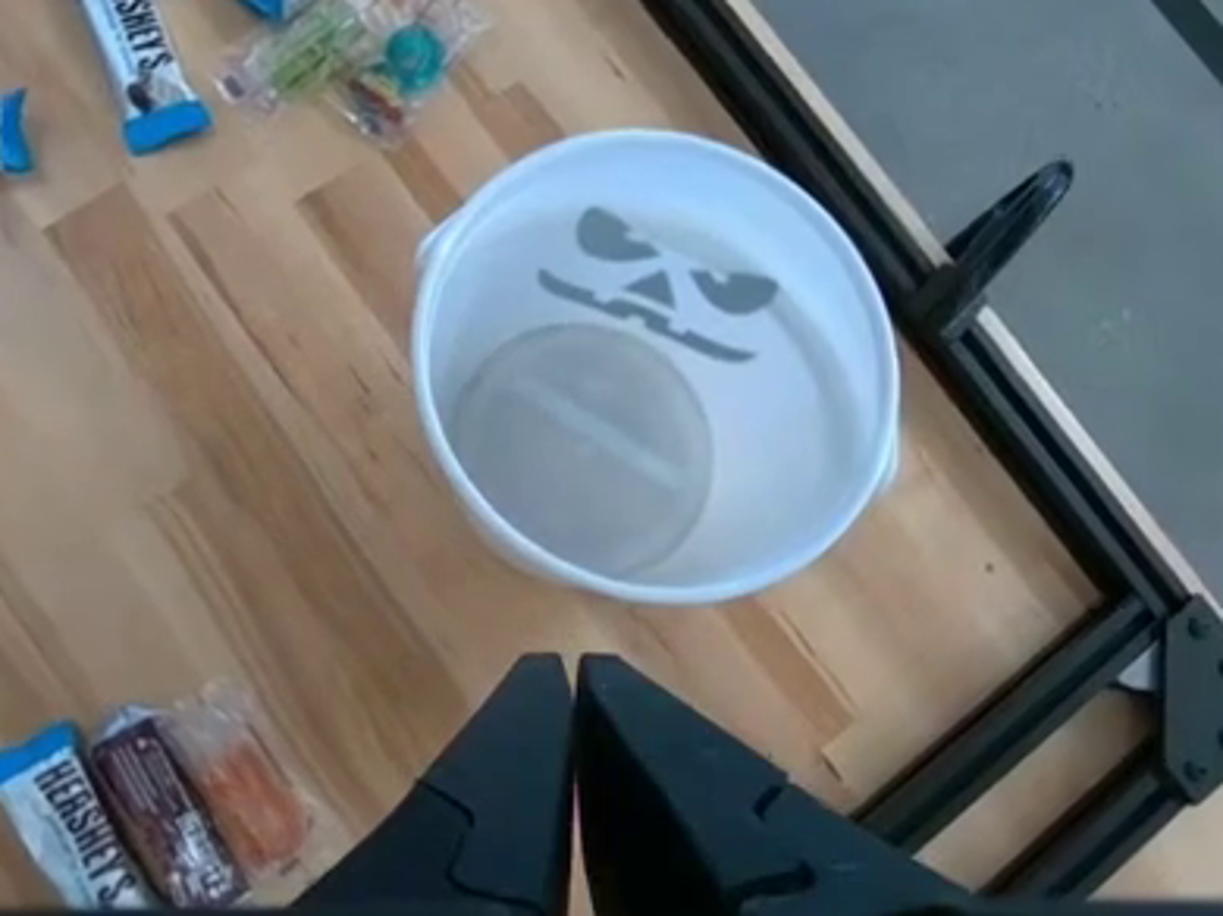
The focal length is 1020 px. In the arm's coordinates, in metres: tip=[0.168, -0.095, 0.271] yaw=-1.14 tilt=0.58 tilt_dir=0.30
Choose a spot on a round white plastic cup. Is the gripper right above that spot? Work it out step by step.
Round white plastic cup: pixel (660, 412)
Spot straight below the gripper: (451, 729)
Offset right in the image ≈ 0.084 m
Offset up in the image ≈ 0.129 m
Image right, in the arm's axes = (cos(yaw), sin(yaw)) = (cos(-1.14), sin(-1.14)) = (0.418, -0.909)
Image up, in the arm's axes = (-sin(yaw), cos(yaw)) = (0.909, 0.418)
Move = offset right × image right + offset up × image up = 0.084 × (0.418, -0.909) + 0.129 × (0.909, 0.418) = (0.152, -0.022) m
Target = tip + move = (0.168, -0.095) + (0.152, -0.022) = (0.320, -0.117) m
Length of the move = √(0.152² + (-0.022)²) = 0.154 m
Lined up (within 0.02 m)? 0.154 ≥ 0.02, so no
